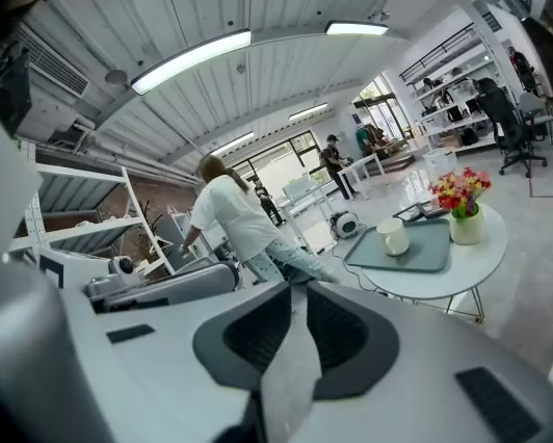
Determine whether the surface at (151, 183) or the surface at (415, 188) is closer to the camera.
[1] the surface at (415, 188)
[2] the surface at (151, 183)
1
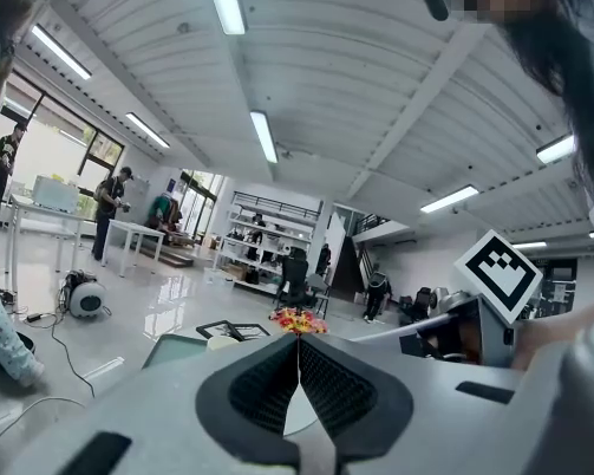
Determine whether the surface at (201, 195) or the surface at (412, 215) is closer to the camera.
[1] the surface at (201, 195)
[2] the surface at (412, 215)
2
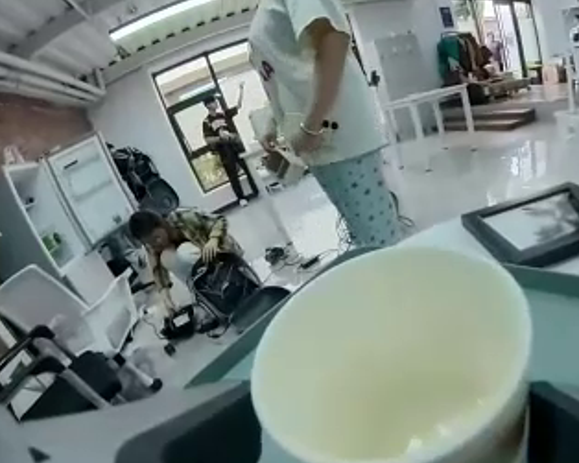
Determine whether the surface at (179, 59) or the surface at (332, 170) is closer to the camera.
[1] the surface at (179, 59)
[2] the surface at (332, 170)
2
